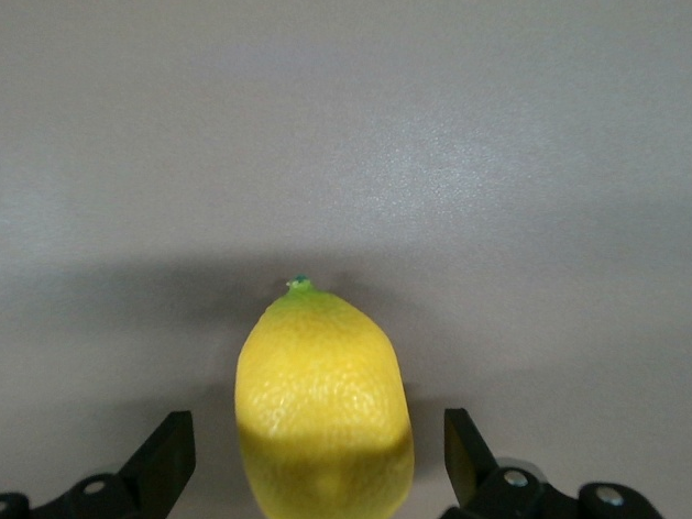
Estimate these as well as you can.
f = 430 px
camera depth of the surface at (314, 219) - 177 mm.
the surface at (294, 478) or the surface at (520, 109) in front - The surface at (294, 478).
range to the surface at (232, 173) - 175 mm.
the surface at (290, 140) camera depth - 174 mm.
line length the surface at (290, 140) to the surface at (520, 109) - 95 mm.
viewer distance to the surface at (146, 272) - 178 mm.
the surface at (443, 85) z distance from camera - 173 mm.
